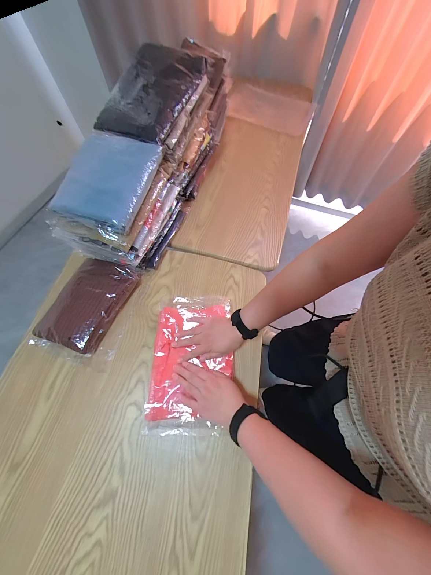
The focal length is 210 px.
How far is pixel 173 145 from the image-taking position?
539 mm

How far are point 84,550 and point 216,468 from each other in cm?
26.0

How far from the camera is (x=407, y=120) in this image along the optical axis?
1.07 meters

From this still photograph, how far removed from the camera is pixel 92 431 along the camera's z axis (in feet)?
1.47

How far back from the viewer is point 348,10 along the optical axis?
34.40 inches

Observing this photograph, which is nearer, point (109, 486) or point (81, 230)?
point (109, 486)

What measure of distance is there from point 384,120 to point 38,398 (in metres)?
1.90

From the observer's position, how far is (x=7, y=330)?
127.6 cm

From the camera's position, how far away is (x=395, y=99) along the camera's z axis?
107.0 cm

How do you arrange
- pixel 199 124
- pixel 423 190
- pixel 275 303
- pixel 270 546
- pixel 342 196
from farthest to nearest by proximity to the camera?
pixel 342 196
pixel 270 546
pixel 199 124
pixel 275 303
pixel 423 190

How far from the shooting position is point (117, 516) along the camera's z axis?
0.38m

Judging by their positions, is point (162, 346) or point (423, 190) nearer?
point (423, 190)

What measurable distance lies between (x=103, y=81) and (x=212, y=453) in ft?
6.63

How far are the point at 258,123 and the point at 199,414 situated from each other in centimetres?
121.7

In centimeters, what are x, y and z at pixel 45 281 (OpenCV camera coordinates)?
(-109.7, -3.7, 134.6)

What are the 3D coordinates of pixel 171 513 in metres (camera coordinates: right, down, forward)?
(-0.082, 0.423, 0.390)

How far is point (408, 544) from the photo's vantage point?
0.546 ft

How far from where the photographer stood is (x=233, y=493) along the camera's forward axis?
15.92 inches

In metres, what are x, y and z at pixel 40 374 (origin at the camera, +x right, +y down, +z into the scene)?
(-0.414, 0.206, 0.495)

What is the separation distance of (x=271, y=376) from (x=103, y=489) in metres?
0.93

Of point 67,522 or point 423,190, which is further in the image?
point 67,522

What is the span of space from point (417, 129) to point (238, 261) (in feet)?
4.41

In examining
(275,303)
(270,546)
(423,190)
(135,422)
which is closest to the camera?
(423,190)
